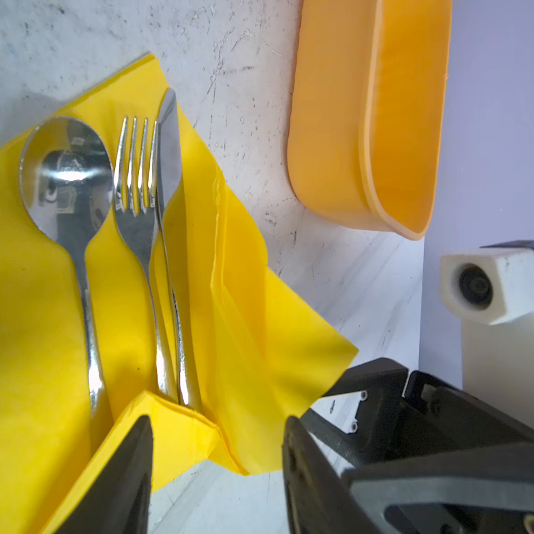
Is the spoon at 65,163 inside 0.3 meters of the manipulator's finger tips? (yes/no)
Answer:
yes
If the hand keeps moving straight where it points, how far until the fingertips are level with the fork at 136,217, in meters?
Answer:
The fork at 136,217: 0.079 meters.
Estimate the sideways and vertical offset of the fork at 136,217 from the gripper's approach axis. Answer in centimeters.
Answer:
To line the gripper up with the fork at 136,217 in its own frame, it should move 4.0 centimeters to the left and 4.1 centimeters up.
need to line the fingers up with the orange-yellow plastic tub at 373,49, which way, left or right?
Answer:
Right.
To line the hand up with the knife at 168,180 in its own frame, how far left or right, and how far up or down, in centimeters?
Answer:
To line the gripper up with the knife at 168,180 in its own frame, it should move 2.6 centimeters to the left and 5.3 centimeters up.
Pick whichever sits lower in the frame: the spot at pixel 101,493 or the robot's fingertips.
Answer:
In the frame, the spot at pixel 101,493 appears lower than the robot's fingertips.
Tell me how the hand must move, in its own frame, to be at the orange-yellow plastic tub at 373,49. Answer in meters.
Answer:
The hand-frame displacement from the fingertips to the orange-yellow plastic tub at 373,49 is 0.088 meters to the right, 0.113 meters up and 0.140 meters forward.
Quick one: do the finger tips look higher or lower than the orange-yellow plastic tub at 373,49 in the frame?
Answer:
In the frame, the finger tips appear lower than the orange-yellow plastic tub at 373,49.
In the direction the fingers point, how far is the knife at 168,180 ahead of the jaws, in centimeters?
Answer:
Around 9.7 centimeters forward.
